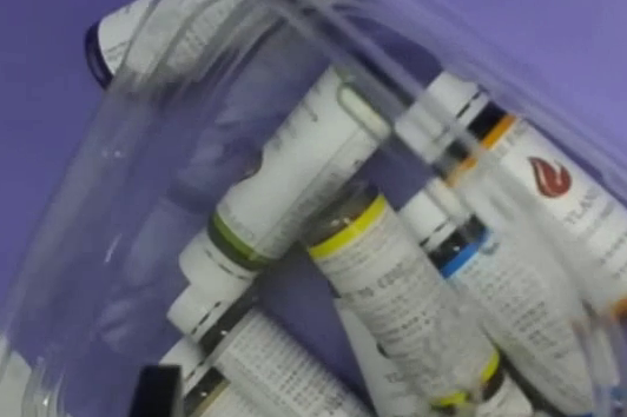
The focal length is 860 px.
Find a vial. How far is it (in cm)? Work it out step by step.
Pixel: (281, 377)
Edge pixels: (252, 402), (304, 348)
Span in the image = √((304 − 252)² + (402 − 348)²) = 75 px
Actual span ≈ 2.4 cm
Distance from the camera = focal length × actual span ÷ span in the image = 860 × 2.4 ÷ 75 = 27.5 cm
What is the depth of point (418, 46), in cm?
23.1
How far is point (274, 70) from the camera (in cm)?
24.3
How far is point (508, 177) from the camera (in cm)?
22.1
